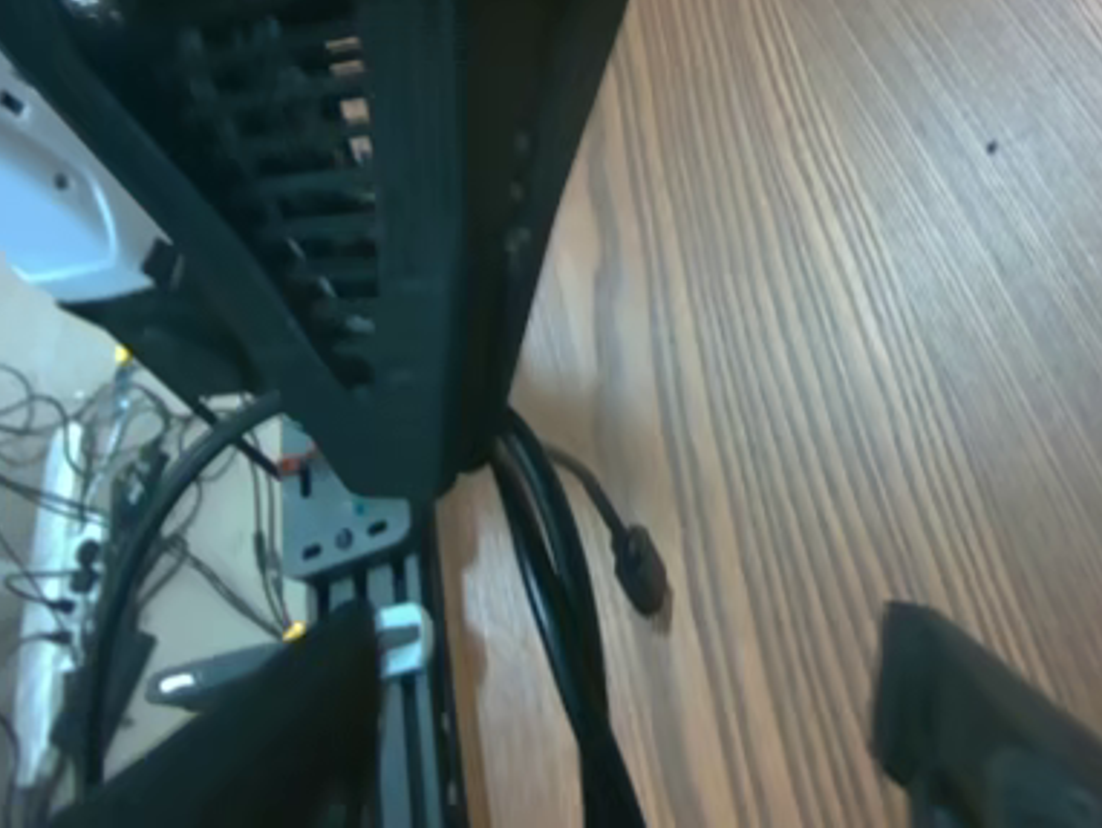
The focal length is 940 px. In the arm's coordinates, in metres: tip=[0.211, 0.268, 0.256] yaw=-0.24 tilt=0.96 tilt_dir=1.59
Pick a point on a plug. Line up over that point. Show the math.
Plug: at (636, 552)
Where the gripper would land: (907, 758)
Offset right in the picture ~ -0.099 m
Offset up in the picture ~ 0.078 m
Picture right, in the arm's axes = (cos(yaw), sin(yaw)) = (cos(-0.24), sin(-0.24)) = (0.971, -0.238)
Picture up, in the arm's axes = (-sin(yaw), cos(yaw)) = (0.238, 0.971)
Move = offset right * picture right + offset up * picture up = -0.099 * (0.971, -0.238) + 0.078 * (0.238, 0.971) = (-0.078, 0.099) m
Goal = tip + move = (0.211, 0.268) + (-0.078, 0.099) = (0.133, 0.367) m
Length of the move = sqrt((-0.078)**2 + 0.099**2) = 0.126 m
Lined up before the move (within 0.02 m)? 0.126 >= 0.02, so no
